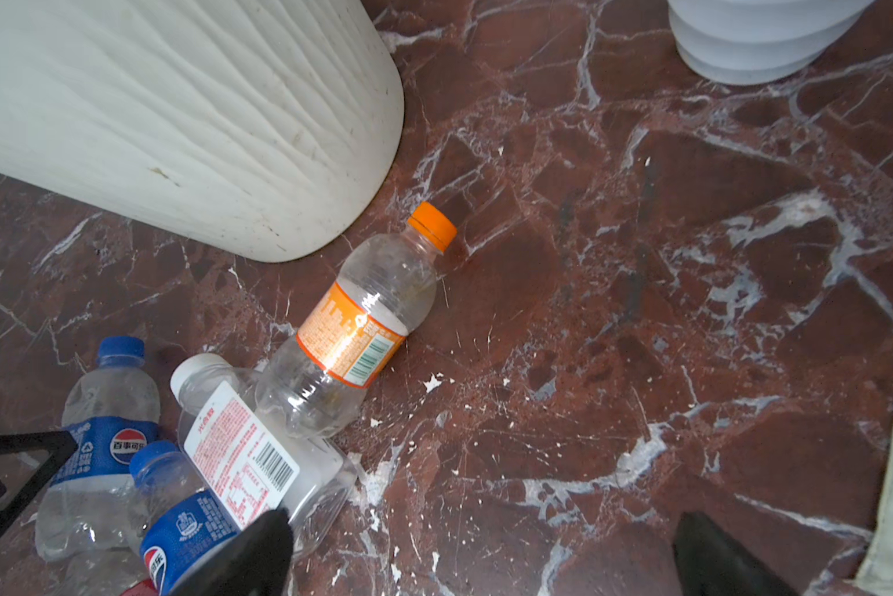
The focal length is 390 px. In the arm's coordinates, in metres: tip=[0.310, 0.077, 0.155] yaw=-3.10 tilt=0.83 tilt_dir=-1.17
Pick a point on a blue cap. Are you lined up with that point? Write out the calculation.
Blue cap: at (122, 349)
Where the gripper would land if lowered vertically: (563, 472)
Gap right in the picture ≈ -0.366 m
Gap up in the picture ≈ 0.086 m
Picture right, in the arm's axes = (cos(yaw), sin(yaw)) = (cos(-3.10), sin(-3.10)) = (-0.999, -0.042)
Picture up, in the arm's axes = (-sin(yaw), cos(yaw)) = (0.042, -0.999)
Move = gap right * picture right + gap up * picture up = -0.366 * (-0.999, -0.042) + 0.086 * (0.042, -0.999) = (0.369, -0.071) m
New position = tip + move = (0.310, 0.077) + (0.369, -0.071) = (0.679, 0.006) m
Length of the move = sqrt(0.369^2 + (-0.071)^2) = 0.376 m
Lined up (within 0.02 m)? 0.376 >= 0.02, so no
